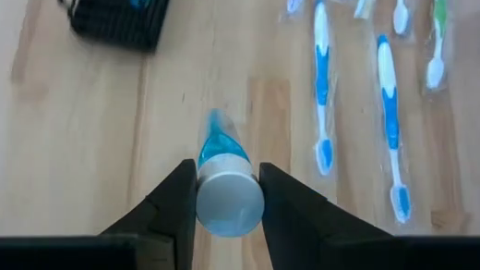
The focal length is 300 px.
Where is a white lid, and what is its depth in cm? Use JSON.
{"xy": [230, 197], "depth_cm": 9.7}
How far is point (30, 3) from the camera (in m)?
0.311
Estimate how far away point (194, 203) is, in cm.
9.0
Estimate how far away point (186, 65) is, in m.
0.307
